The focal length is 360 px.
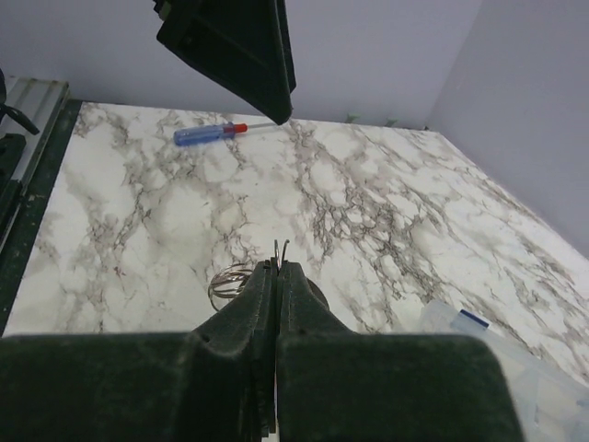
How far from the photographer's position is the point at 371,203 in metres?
0.515

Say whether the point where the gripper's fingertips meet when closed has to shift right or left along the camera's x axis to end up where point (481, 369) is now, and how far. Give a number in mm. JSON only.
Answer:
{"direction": "right", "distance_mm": 22}

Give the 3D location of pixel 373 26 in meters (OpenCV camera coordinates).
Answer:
(0.143, -0.371, 0.673)

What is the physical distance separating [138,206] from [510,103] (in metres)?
0.649

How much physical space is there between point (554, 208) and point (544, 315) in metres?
0.249

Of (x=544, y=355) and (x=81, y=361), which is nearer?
(x=81, y=361)

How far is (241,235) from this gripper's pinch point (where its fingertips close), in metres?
0.264

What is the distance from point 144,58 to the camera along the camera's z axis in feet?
1.968

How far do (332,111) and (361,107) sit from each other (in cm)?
6.6

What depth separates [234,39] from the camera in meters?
0.198

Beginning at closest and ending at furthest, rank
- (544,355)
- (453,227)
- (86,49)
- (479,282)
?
(544,355)
(479,282)
(453,227)
(86,49)

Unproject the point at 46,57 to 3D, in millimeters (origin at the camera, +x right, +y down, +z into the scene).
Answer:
(-395, -262, 561)

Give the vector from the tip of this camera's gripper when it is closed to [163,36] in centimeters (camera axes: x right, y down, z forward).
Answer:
(-6.4, -11.8, 3.8)

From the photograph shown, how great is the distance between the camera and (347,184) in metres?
0.542

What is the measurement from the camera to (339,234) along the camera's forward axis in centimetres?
44.6

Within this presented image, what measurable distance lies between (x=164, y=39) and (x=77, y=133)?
38.4 centimetres

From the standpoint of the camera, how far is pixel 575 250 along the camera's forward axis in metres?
0.542

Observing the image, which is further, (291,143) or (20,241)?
(291,143)

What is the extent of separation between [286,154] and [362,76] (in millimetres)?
290

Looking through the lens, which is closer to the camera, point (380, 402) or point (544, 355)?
point (380, 402)

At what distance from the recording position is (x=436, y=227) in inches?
19.89

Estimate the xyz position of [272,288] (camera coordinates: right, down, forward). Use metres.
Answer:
(-0.007, 0.020, 0.109)

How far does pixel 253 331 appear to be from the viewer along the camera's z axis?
0.078 metres

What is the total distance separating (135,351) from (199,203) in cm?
41.7

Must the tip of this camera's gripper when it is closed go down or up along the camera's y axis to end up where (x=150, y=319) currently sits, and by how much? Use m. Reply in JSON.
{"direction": "down", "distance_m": 0.061}

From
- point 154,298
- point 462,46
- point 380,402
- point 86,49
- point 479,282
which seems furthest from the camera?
point 462,46

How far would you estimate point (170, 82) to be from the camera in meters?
0.636
